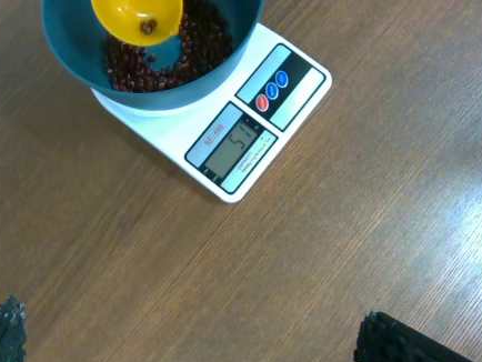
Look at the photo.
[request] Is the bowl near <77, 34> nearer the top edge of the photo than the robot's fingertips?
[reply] yes
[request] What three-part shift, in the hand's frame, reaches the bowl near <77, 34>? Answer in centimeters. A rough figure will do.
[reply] left 10; up 6; forward 26
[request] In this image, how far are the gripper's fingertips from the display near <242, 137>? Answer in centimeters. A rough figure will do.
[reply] 25
